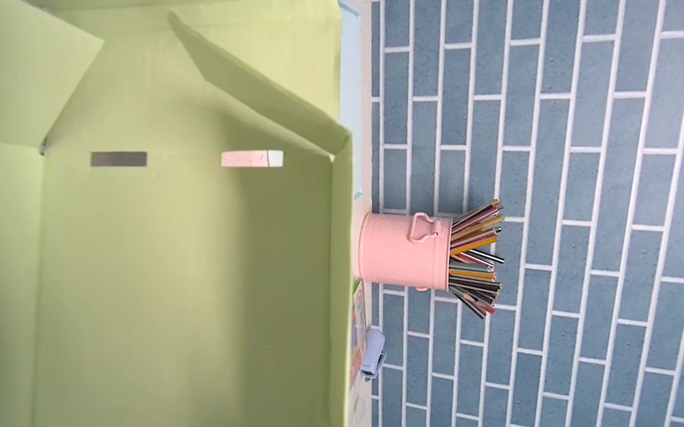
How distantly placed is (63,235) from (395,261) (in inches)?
17.70

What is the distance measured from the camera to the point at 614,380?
616 mm

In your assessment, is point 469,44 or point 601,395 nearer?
point 469,44

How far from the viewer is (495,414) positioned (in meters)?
0.685

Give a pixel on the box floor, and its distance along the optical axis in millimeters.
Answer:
(148,312), 131 millimeters

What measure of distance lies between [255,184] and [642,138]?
22.79 inches

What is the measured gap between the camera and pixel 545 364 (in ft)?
2.103

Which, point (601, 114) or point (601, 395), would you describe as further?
point (601, 395)

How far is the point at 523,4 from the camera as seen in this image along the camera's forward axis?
1.785ft

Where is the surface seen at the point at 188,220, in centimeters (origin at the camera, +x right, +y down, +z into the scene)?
(-4.7, 0.2, 13.0)

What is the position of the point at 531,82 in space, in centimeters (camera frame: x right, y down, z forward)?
(24.6, -15.9, 56.1)

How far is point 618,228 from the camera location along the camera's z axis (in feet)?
1.865

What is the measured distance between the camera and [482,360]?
0.670m

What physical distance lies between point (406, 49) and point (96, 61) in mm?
521

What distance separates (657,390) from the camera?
60.1 cm

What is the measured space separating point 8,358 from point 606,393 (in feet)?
2.373

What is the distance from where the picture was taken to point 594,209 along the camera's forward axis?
0.572 meters

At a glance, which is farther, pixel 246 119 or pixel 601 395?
pixel 601 395
